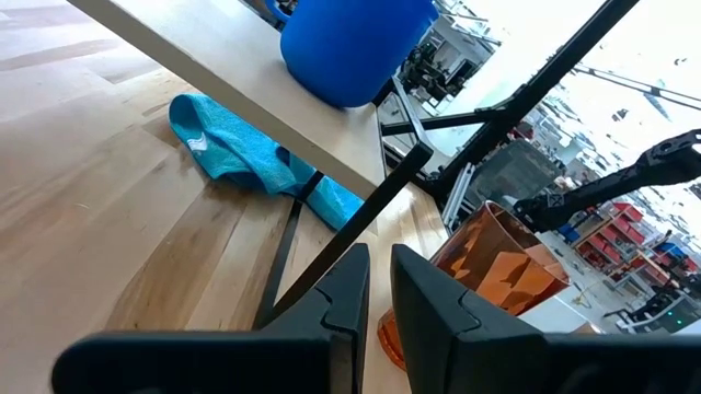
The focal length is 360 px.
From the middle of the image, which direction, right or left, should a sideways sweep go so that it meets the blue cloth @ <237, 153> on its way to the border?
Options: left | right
left
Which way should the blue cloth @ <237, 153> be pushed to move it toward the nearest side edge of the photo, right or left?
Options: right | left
left
